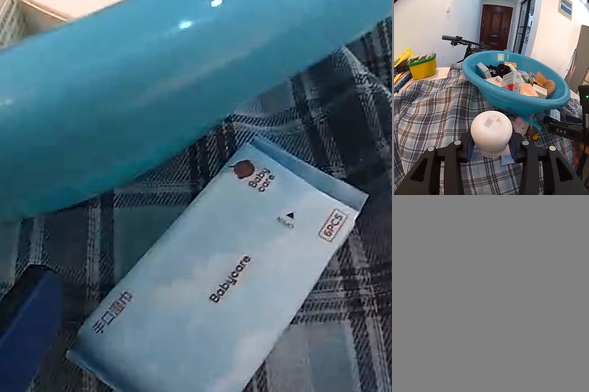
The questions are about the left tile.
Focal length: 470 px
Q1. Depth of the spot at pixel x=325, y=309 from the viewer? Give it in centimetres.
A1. 12.9

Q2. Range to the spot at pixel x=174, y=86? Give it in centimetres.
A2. 5.3

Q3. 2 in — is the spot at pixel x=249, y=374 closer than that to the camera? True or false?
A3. false

